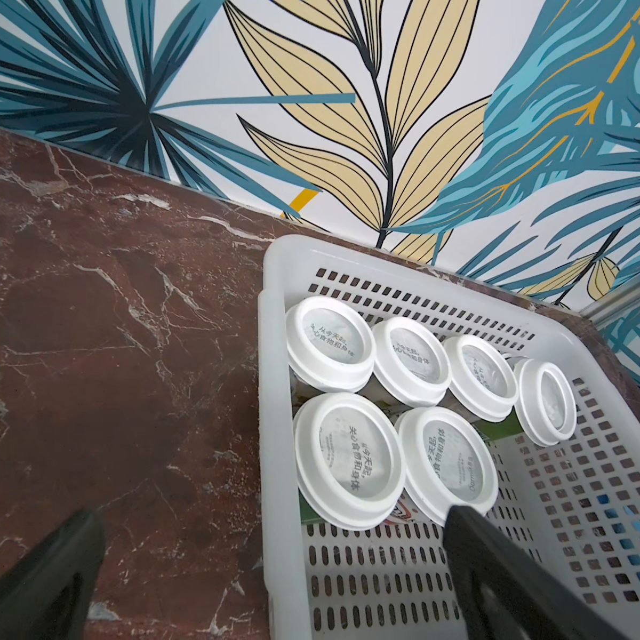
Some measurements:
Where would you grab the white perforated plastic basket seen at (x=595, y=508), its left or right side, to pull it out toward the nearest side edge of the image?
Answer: right
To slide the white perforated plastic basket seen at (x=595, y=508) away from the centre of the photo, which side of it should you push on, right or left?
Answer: left
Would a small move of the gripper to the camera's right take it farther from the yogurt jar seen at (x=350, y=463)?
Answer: no
